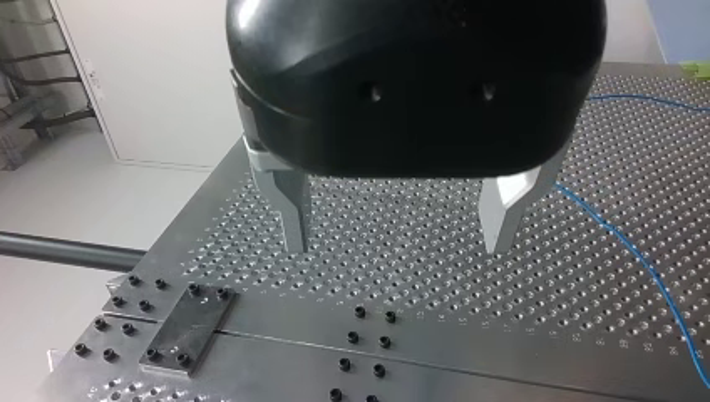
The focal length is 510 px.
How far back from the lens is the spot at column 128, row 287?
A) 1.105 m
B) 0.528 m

B

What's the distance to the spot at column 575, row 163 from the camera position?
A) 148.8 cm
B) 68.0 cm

B

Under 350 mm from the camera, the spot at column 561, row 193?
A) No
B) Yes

A

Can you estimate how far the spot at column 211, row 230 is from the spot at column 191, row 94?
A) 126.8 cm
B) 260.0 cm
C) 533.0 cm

A

